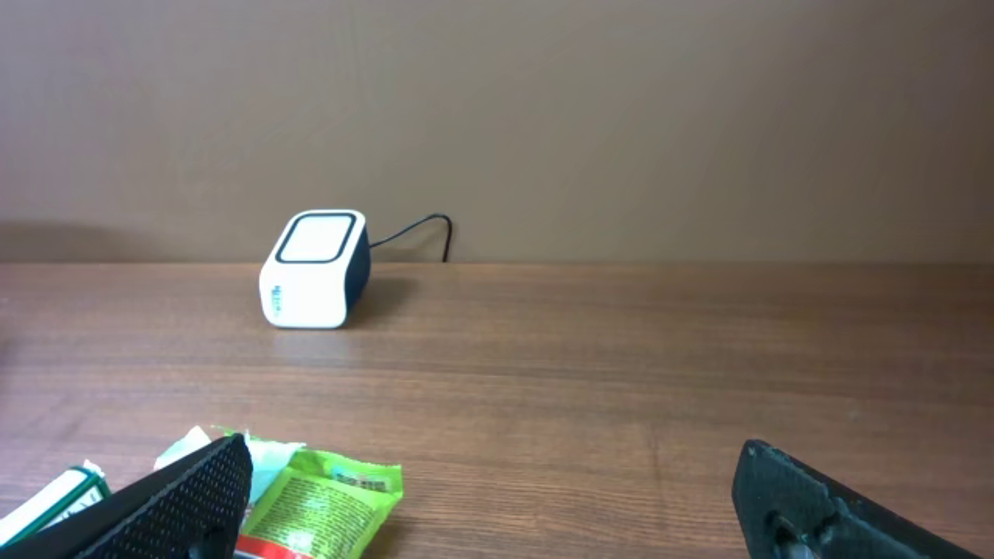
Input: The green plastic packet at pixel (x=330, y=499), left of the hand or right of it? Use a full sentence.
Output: To bring the tool in line with the green plastic packet at pixel (x=330, y=499), nudge it left.
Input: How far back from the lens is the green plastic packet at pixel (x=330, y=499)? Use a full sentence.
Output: From the viewpoint of this photo, the green plastic packet at pixel (x=330, y=499) is 26.8cm away.
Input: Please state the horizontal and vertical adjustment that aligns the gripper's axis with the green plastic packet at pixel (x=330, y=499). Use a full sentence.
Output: In the end effector's frame, pointing the fingers straight at the green plastic packet at pixel (x=330, y=499) calls for a shift of 8.8cm left and 14.8cm down.
